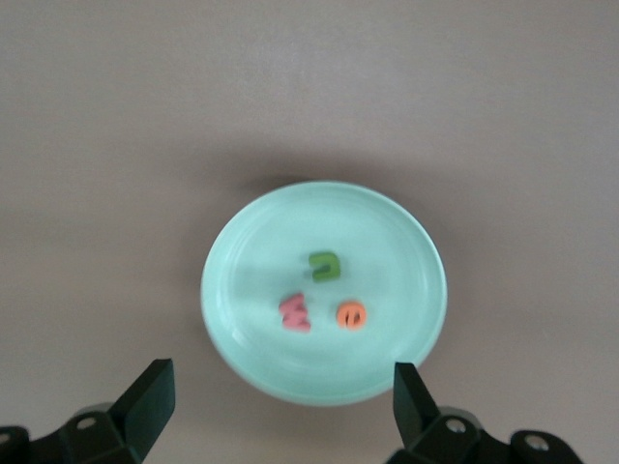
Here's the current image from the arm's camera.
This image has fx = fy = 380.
To reach the green plate @ column 412, row 253, the hand has to go right.
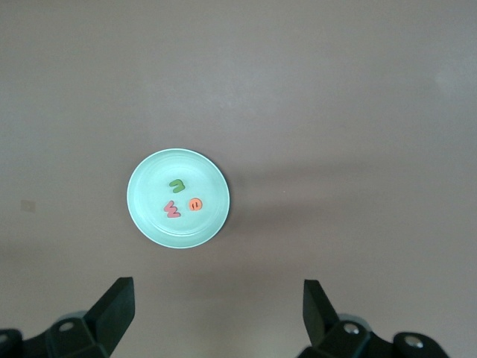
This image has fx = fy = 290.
To reach the green plate @ column 149, row 212, the hand has to go left.
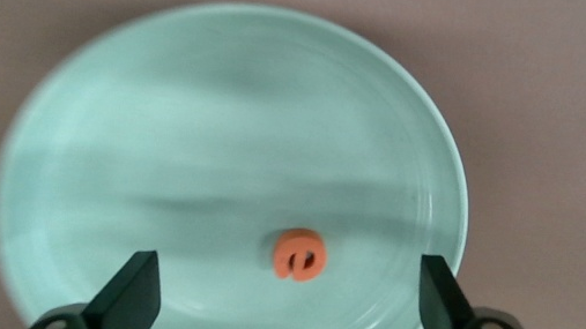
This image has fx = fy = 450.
To reach the green plate @ column 89, row 112, the hand has to go left.
